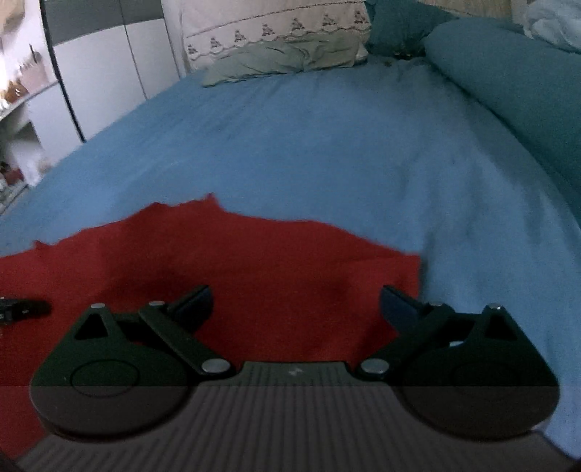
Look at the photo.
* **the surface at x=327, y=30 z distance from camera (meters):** 1.027
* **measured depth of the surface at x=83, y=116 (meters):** 0.808
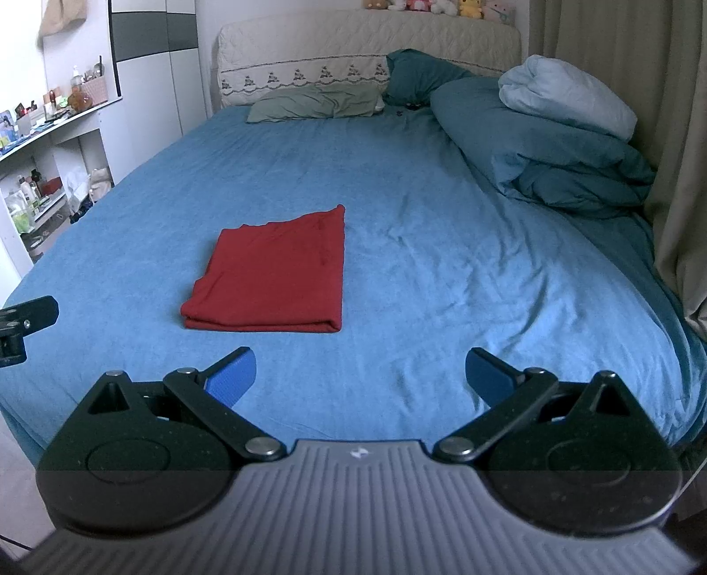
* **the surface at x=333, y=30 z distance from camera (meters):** 1.488
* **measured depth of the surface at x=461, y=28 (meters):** 1.456
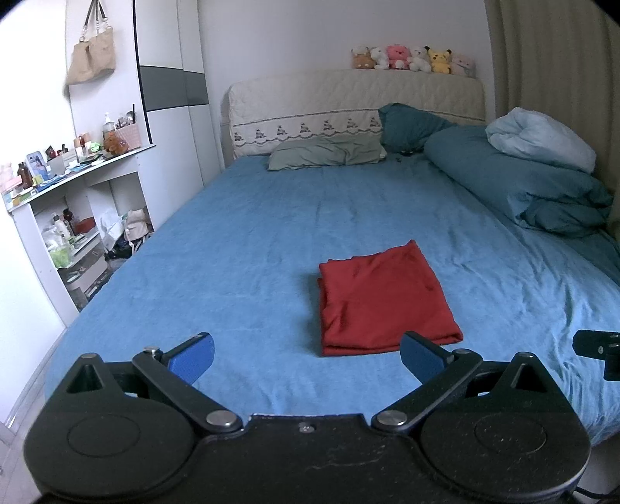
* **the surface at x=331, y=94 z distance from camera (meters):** 1.677
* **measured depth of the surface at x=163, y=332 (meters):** 0.510
